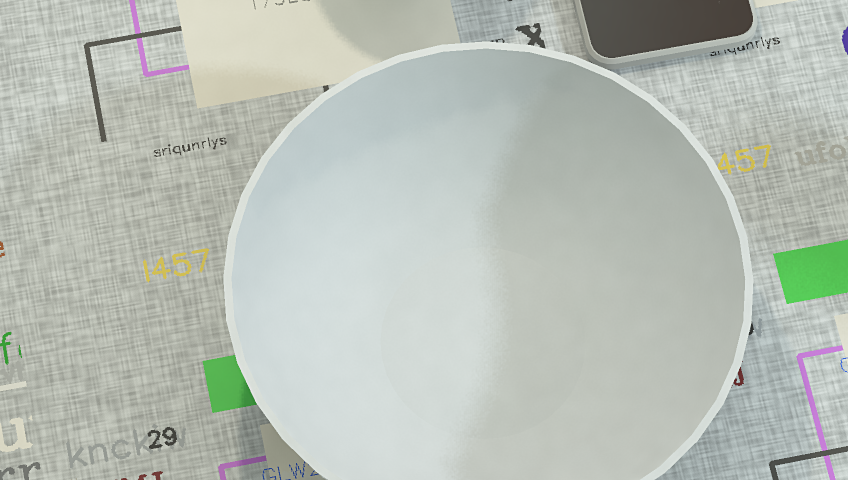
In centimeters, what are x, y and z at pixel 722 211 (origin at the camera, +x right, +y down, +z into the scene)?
(11.1, -1.1, 113.4)

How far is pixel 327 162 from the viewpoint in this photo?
1.16 m

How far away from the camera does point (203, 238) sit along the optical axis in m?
1.19

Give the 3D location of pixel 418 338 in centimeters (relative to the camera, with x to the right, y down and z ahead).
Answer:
(-0.2, 3.8, 117.4)

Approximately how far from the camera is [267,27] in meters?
1.23

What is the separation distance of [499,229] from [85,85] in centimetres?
17.7

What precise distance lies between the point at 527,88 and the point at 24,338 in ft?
0.71

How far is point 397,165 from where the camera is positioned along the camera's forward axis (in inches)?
46.47

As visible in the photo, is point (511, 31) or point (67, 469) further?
point (511, 31)

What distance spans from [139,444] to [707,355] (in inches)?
8.61

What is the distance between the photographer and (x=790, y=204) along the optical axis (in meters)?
1.20

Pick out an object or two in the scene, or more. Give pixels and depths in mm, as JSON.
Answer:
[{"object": "bowl", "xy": [488, 274], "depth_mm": 1185}]

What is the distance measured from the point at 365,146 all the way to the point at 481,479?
13.6cm

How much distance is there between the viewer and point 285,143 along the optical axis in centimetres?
113.8

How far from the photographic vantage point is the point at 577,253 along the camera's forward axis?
118.6cm

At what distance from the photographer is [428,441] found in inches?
45.53
